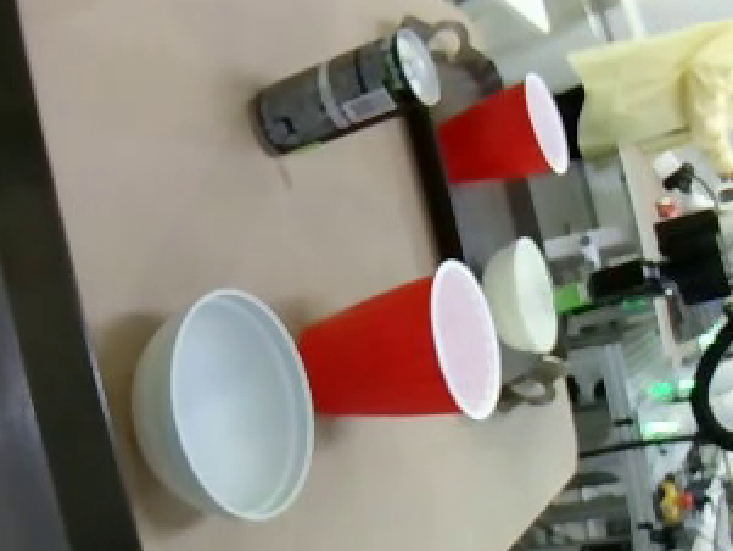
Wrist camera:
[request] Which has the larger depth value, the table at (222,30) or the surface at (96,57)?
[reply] table at (222,30)
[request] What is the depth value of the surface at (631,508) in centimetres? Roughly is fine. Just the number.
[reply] 232
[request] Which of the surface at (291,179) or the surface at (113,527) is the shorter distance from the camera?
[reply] surface at (113,527)
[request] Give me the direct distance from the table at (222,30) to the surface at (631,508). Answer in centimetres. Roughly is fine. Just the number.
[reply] 210
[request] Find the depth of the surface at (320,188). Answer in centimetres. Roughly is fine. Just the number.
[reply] 62
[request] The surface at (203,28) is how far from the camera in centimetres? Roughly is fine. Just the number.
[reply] 54
